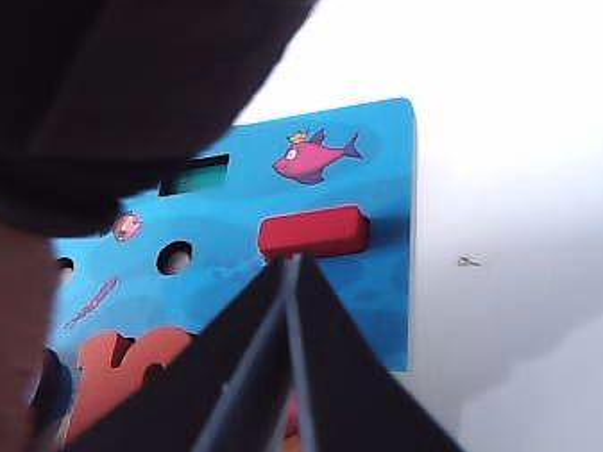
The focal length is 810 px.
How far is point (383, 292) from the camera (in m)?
0.231
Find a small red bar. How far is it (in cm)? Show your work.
Pixel: (335, 231)
Endpoints: (257, 242), (369, 226)
Size in the image = sqrt((369 - 257)^2 + (242 - 226)^2) = 113 px
True size: about 3.5 cm
Depth = focal length * true size / size in the image = 810 * 3.5 / 113 = 25.1 cm
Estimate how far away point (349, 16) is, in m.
0.563
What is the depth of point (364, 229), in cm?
24.3
